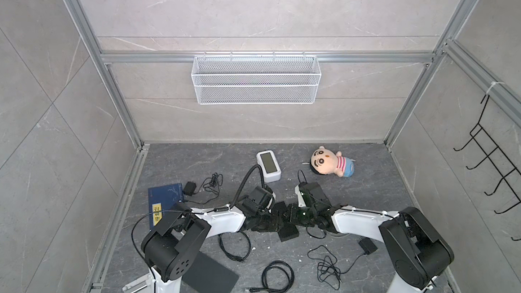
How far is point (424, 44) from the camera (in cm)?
92.5
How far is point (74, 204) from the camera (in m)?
0.827
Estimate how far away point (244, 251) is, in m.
0.901
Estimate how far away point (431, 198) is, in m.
0.999
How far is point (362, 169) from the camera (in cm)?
114.1
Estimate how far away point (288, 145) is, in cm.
122.3
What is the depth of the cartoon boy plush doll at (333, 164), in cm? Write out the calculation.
Physical size ≈ 18.1 cm
Edges: (311, 157), (355, 170)
Size in the image = sqrt((355 - 311)^2 + (170 - 157)^2) = 46 px
Focal length ≈ 260 px
Distance from the camera = focal length * physical size / size in the image = 260 * 18.1 / 46 = 102.3 cm
